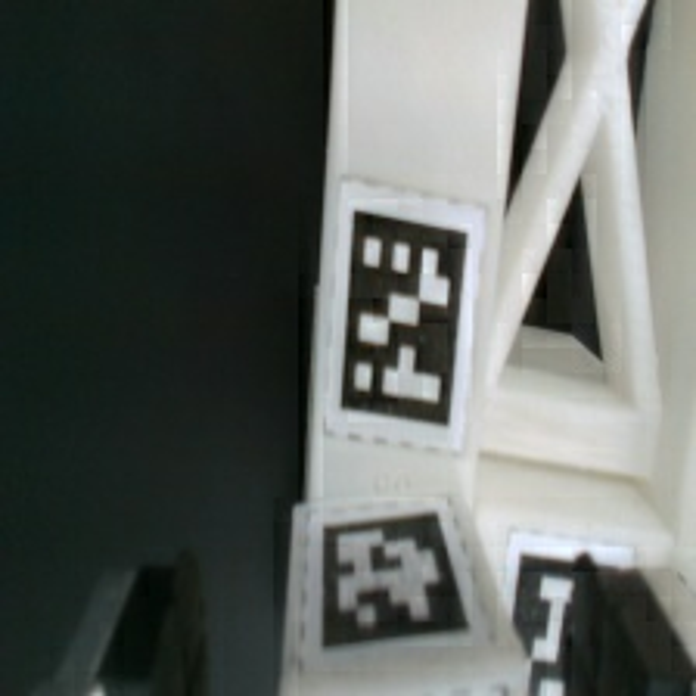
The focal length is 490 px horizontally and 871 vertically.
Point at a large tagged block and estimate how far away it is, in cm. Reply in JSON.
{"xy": [383, 598], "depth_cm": 7.1}
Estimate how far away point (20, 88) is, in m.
0.166
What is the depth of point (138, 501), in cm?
18.9
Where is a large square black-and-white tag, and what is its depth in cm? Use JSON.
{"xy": [408, 265], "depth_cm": 8.2}
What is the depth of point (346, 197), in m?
0.080
